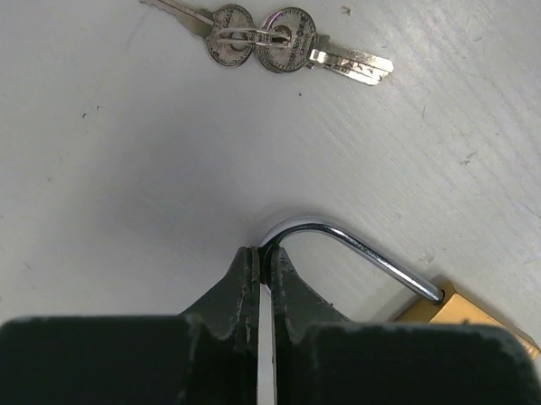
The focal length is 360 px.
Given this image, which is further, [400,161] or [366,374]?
[400,161]

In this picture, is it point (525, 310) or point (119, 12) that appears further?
point (525, 310)

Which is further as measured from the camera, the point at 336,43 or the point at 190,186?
the point at 190,186

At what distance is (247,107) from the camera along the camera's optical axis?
129 millimetres

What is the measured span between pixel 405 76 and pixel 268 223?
0.073 meters

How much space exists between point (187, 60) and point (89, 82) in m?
0.040

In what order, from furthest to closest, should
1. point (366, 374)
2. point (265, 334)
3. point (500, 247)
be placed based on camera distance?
point (265, 334) → point (500, 247) → point (366, 374)

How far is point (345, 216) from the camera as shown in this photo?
5.51 inches

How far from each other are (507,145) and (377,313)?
3.27 inches

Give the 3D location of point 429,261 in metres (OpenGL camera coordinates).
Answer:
(0.064, -0.024, -0.143)

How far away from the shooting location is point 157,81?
0.130 m

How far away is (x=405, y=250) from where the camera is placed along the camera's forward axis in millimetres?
142

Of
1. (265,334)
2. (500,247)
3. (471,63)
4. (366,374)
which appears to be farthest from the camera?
(265,334)

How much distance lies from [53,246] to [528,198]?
0.200 meters

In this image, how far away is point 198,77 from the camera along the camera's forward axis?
0.127 metres

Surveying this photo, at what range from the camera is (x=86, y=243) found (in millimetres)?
160

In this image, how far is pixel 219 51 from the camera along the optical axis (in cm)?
12.2

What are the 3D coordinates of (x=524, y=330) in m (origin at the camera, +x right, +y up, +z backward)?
(0.108, -0.054, -0.149)

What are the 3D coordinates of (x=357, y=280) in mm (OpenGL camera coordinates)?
(37, -33, -150)

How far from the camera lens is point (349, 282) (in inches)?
5.95

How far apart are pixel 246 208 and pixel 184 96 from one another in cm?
4.9

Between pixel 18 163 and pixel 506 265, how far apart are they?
0.205m

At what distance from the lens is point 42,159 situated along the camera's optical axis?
14.7 centimetres
